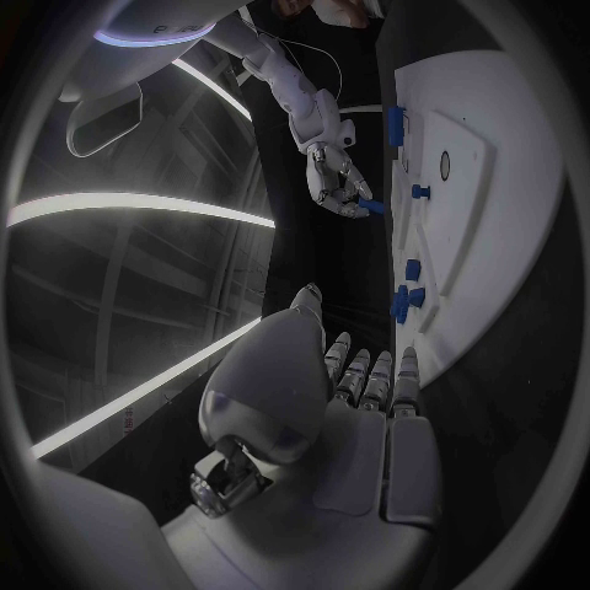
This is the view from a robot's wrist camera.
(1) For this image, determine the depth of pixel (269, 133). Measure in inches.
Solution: about 48.4 in
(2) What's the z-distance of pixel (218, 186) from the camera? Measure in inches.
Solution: about 90.0 in
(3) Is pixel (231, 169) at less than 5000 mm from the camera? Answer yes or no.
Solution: yes
